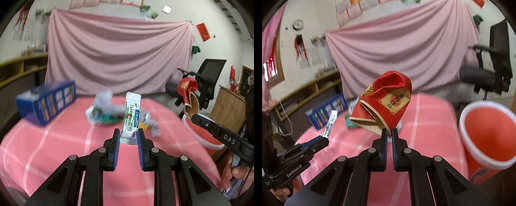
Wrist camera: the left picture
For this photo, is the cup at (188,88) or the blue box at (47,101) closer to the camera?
the cup
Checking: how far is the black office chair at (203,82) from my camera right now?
approx. 55.4 cm
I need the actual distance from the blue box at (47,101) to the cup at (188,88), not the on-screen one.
approx. 31.7 cm
